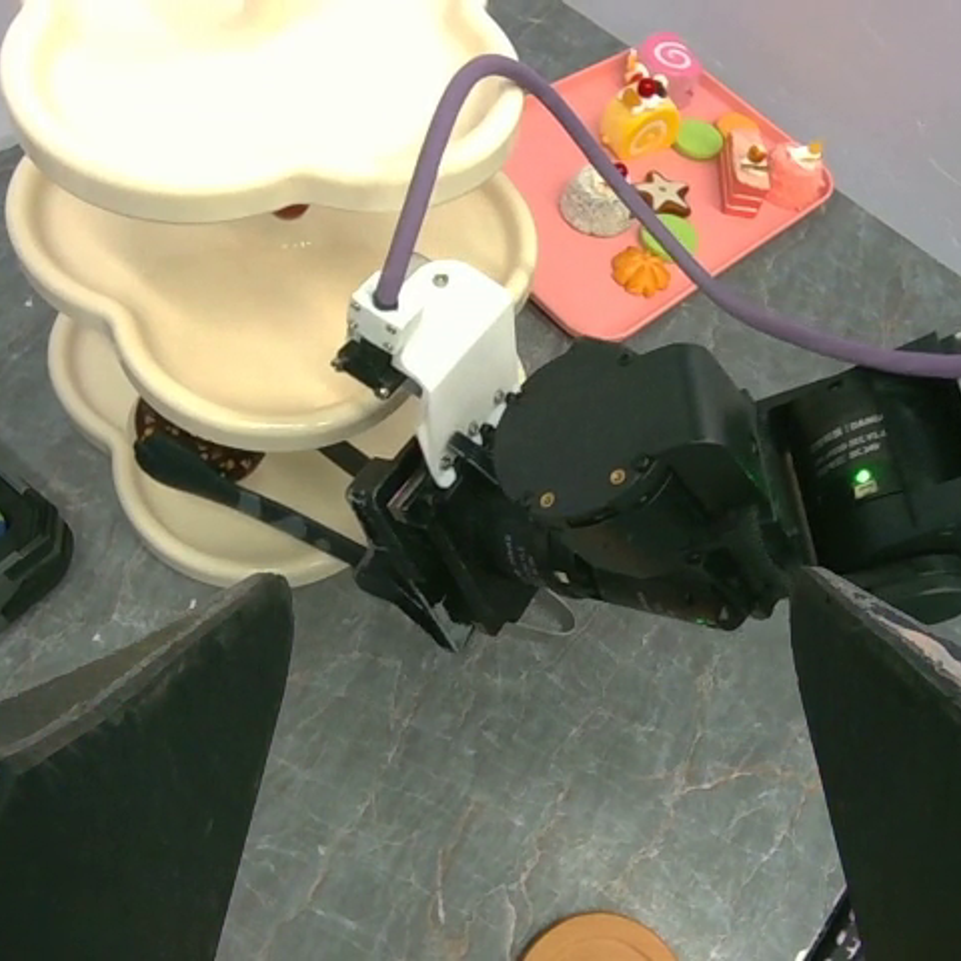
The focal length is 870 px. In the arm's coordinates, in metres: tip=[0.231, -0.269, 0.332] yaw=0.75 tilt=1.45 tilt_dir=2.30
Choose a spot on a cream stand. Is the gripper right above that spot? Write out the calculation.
Cream stand: at (213, 111)
Spot straight below the gripper: (433, 870)
Gap right in the picture ≈ -0.105 m
Gap up in the picture ≈ 0.211 m
Picture right, in the arm's axes = (cos(yaw), sin(yaw)) = (cos(0.75), sin(0.75)) = (0.732, 0.682)
Picture up, in the arm's axes = (-sin(yaw), cos(yaw)) = (-0.682, 0.732)
Move = gap right × picture right + gap up × picture up = -0.105 × (0.732, 0.682) + 0.211 × (-0.682, 0.732) = (-0.221, 0.083) m
Target = tip + move = (0.231, -0.269) + (-0.221, 0.083) = (0.010, -0.186) m
Length of the move = √((-0.221)² + 0.083²) = 0.236 m
Lined up (within 0.02 m)? 0.236 ≥ 0.02, so no
